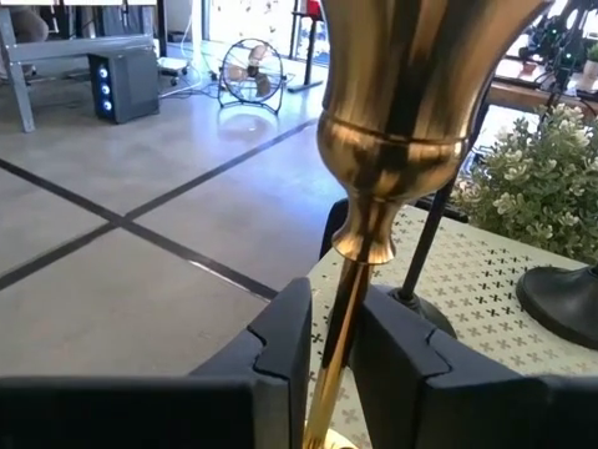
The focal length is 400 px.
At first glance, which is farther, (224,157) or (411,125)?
(224,157)

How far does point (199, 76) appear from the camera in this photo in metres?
4.347

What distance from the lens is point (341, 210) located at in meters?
0.551

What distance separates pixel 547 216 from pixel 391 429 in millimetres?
351

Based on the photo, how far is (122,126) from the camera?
304.3 cm

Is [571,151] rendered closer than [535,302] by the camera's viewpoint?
No

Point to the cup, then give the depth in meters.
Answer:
(403, 87), 0.061 meters

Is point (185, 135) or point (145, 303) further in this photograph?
point (185, 135)

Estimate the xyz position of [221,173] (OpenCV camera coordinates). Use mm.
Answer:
(-491, -316, 2538)

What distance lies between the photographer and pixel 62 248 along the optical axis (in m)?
1.736

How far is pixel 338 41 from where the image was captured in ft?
0.207

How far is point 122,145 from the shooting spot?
9.010 feet

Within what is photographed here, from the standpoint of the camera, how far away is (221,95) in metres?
3.974

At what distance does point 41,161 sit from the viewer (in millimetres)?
2395

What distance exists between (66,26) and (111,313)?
2.584 meters

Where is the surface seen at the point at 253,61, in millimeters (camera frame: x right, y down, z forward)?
(-440, -1563, 3887)

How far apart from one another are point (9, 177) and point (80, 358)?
1.447 m

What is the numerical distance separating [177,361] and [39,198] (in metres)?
1.316
